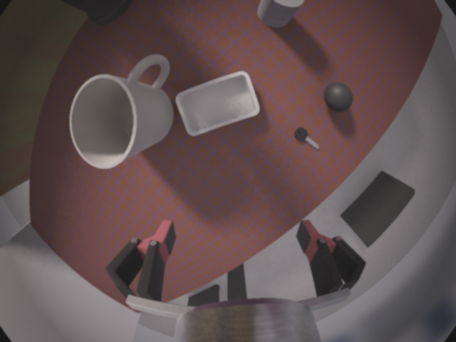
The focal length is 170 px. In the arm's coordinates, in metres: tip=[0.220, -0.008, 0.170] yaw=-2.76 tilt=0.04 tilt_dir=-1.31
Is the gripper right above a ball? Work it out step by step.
Ball: at (338, 97)
Going straight down, the gripper lands at: (232, 175)
Offset right in the picture ≈ 0.129 m
Offset up in the picture ≈ 0.121 m
Picture right, in the arm's axes = (cos(yaw), sin(yaw)) = (cos(-2.76), sin(-2.76)) = (-0.928, -0.372)
Picture up, in the arm's axes = (-sin(yaw), cos(yaw)) = (0.372, -0.928)
Move = offset right × picture right + offset up × picture up = 0.129 × (-0.928, -0.372) + 0.121 × (0.372, -0.928) = (-0.075, -0.160) m
New position = tip + move = (0.220, -0.008) + (-0.075, -0.160) = (0.145, -0.168) m
Distance to move = √((-0.075)² + (-0.160)²) = 0.177 m
Lined up (within 0.02 m)? 0.177 ≥ 0.02, so no
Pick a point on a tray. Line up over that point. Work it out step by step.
Tray: at (217, 102)
Going straight down, the gripper lands at: (232, 175)
Offset right in the picture ≈ -0.021 m
Offset up in the picture ≈ 0.101 m
Picture right, in the arm's axes = (cos(yaw), sin(yaw)) = (cos(-2.76), sin(-2.76)) = (-0.928, -0.372)
Picture up, in the arm's axes = (-sin(yaw), cos(yaw)) = (0.372, -0.928)
Move = offset right × picture right + offset up × picture up = -0.021 × (-0.928, -0.372) + 0.101 × (0.372, -0.928) = (0.057, -0.086) m
New position = tip + move = (0.220, -0.008) + (0.057, -0.086) = (0.277, -0.094) m
Distance to move = √(0.057² + (-0.086)²) = 0.103 m
Lined up before the move (within 0.02 m)? 0.103 ≥ 0.02, so no
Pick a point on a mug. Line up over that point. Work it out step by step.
Mug: at (113, 115)
Going straight down, the gripper lands at: (232, 175)
Offset right in the picture ≈ -0.163 m
Offset up in the picture ≈ 0.096 m
Picture right, in the arm's axes = (cos(yaw), sin(yaw)) = (cos(-2.76), sin(-2.76)) = (-0.928, -0.372)
Picture up, in the arm's axes = (-sin(yaw), cos(yaw)) = (0.372, -0.928)
Move = offset right × picture right + offset up × picture up = -0.163 × (-0.928, -0.372) + 0.096 × (0.372, -0.928) = (0.187, -0.028) m
New position = tip + move = (0.220, -0.008) + (0.187, -0.028) = (0.407, -0.036) m
Distance to move = √(0.187² + (-0.028)²) = 0.189 m
Lined up before the move (within 0.02 m)? 0.189 ≥ 0.02, so no
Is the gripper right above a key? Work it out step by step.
Key: at (304, 136)
Going straight down, the gripper lands at: (232, 175)
Offset right in the picture ≈ 0.101 m
Offset up in the picture ≈ 0.062 m
Picture right, in the arm's axes = (cos(yaw), sin(yaw)) = (cos(-2.76), sin(-2.76)) = (-0.928, -0.372)
Picture up, in the arm's axes = (-sin(yaw), cos(yaw)) = (0.372, -0.928)
Move = offset right × picture right + offset up × picture up = 0.101 × (-0.928, -0.372) + 0.062 × (0.372, -0.928) = (-0.071, -0.095) m
New position = tip + move = (0.220, -0.008) + (-0.071, -0.095) = (0.149, -0.103) m
Distance to move = √((-0.071)² + (-0.095)²) = 0.119 m
Lined up (within 0.02 m)? 0.119 ≥ 0.02, so no
